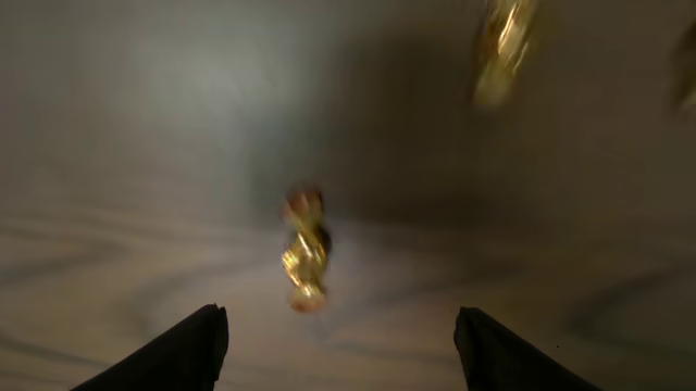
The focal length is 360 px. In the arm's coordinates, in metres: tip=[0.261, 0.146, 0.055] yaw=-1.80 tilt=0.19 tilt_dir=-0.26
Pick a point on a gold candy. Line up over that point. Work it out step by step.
Gold candy: at (303, 264)
Going straight down, the gripper lands at: (347, 220)
Error right in the image: about -0.020 m
Error up in the image: about -0.022 m
Image right, in the arm's axes = (cos(yaw), sin(yaw)) = (cos(-1.80), sin(-1.80)) = (-0.227, -0.974)
Image up, in the arm's axes = (-sin(yaw), cos(yaw)) = (0.974, -0.227)
Move = error right * image right + error up * image up = -0.020 * (-0.227, -0.974) + (-0.022) * (0.974, -0.227) = (-0.017, 0.024) m
New position = tip + move = (0.261, 0.146) + (-0.017, 0.024) = (0.244, 0.170) m
Length of the move = sqrt((-0.017)^2 + 0.024^2) = 0.029 m
Already lined up (within 0.02 m)? 0.029 >= 0.02, so no
